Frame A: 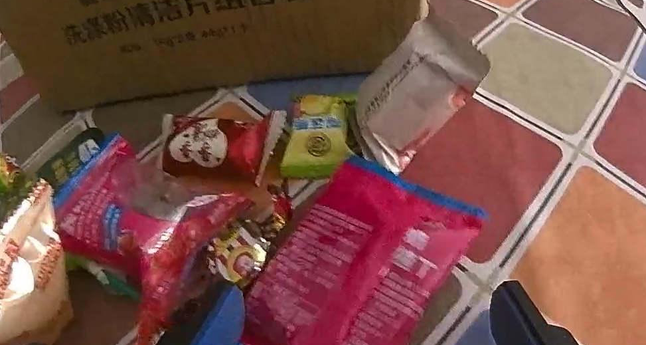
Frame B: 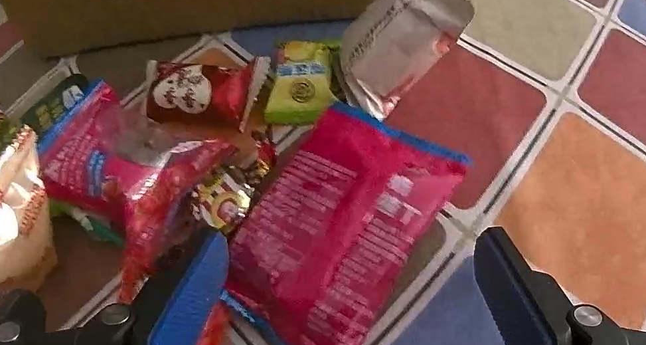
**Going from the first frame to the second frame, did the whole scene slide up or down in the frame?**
up

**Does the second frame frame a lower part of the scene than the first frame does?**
yes

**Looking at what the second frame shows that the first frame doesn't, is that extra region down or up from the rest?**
down

